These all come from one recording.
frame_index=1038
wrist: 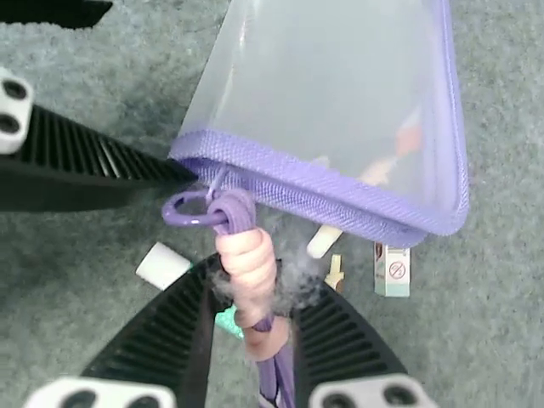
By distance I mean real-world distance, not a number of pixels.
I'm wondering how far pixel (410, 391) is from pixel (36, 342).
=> 20.1 cm
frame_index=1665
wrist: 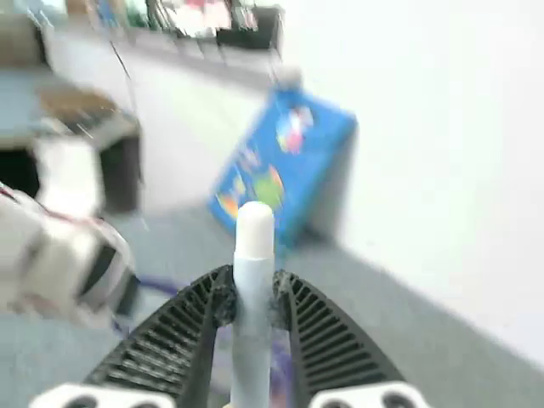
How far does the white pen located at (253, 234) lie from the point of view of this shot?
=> The depth is 11.8 cm.
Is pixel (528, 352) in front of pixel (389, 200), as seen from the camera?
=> yes
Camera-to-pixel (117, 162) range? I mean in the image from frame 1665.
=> It's 135.4 cm away.
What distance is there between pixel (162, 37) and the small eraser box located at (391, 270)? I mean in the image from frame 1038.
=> ~19.3 cm
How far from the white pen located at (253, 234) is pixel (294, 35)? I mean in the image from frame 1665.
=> Around 63.4 cm.
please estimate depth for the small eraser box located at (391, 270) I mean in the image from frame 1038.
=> About 22.8 cm.
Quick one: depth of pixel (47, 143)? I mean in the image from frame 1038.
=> That's 10.9 cm.
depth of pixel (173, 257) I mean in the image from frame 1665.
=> About 61.3 cm from the camera.
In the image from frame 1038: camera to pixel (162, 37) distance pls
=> 22.7 cm from the camera.
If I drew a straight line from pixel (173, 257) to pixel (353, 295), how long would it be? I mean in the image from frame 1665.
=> Estimated: 28.7 cm.
